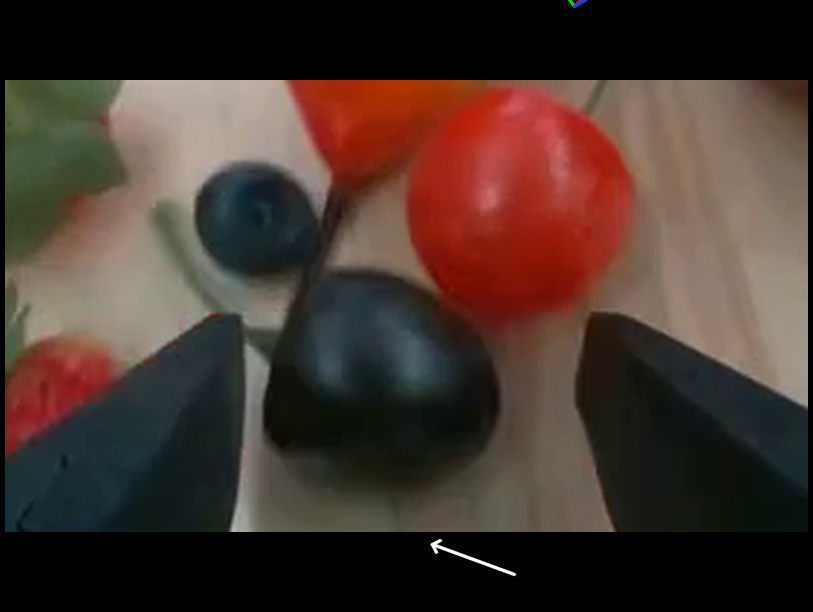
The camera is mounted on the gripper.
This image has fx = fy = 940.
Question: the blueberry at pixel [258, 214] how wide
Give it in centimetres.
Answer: 1.6

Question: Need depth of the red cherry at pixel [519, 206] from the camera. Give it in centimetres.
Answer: 10.2

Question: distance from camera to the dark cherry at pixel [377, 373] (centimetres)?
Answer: 10.1

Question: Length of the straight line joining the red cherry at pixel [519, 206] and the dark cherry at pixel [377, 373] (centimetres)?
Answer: 2.4

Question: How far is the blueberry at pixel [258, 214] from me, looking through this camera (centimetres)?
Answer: 11.9

